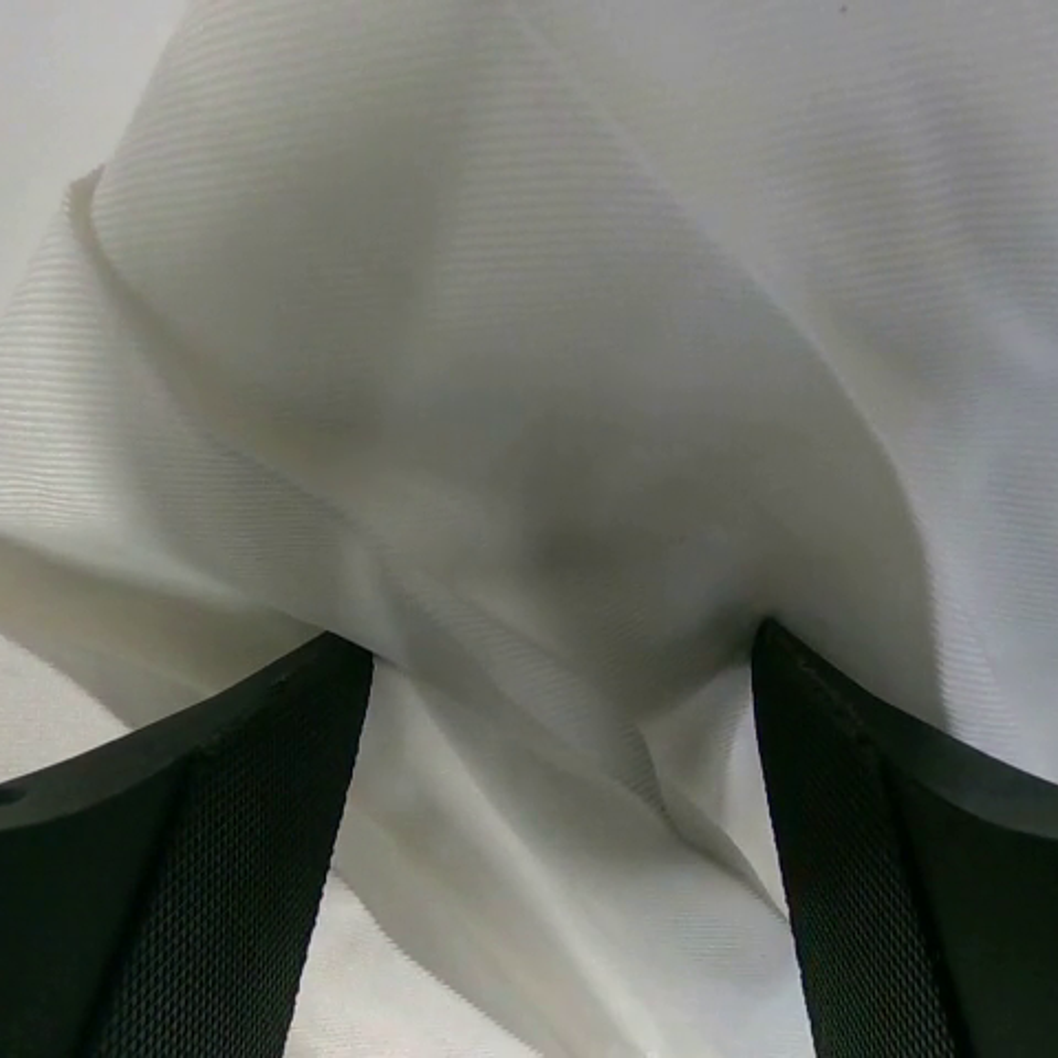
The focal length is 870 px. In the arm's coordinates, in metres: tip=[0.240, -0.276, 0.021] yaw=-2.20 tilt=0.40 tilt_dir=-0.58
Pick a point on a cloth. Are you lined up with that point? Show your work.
Cloth: at (514, 342)
Going straight down, the gripper lands at: (555, 633)
Error right in the image ≈ -0.006 m
Error up in the image ≈ 0.050 m
Image right, in the arm's axes = (cos(yaw), sin(yaw)) = (cos(-2.20), sin(-2.20)) = (-0.589, -0.808)
Image up, in the arm's axes = (-sin(yaw), cos(yaw)) = (0.808, -0.589)
Move = error right × image right + error up × image up = -0.006 × (-0.589, -0.808) + 0.050 × (0.808, -0.589) = (0.044, -0.025) m
New position = tip + move = (0.240, -0.276) + (0.044, -0.025) = (0.284, -0.301) m
Distance to move = √(0.044² + (-0.025)²) = 0.051 m
Lined up (within 0.02 m)? 0.051 ≥ 0.02, so no
